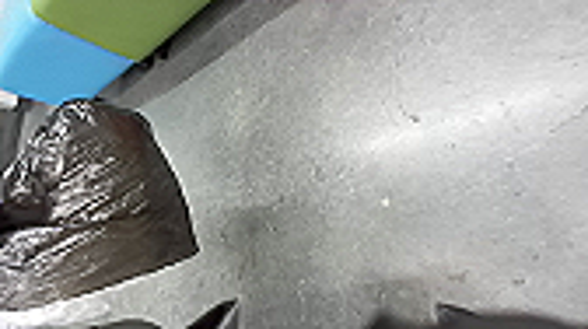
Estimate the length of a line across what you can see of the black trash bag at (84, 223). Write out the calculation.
True size ≈ 26.0 cm
Edges: (51, 115), (103, 286)
Apparent size = sqrt((103 - 51)^2 + (286 - 115)^2) = 179 px
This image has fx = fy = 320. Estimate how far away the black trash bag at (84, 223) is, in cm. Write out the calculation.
Depth = focal length * true size / apparent size = 320 * 26.0 / 179 = 46.5 cm
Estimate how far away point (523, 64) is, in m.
0.53
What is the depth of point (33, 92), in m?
1.38
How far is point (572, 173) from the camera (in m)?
0.47
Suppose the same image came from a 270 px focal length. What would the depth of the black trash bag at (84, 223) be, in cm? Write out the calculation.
Depth = focal length * true size / apparent size = 270 * 26.0 / 179 = 39.2 cm
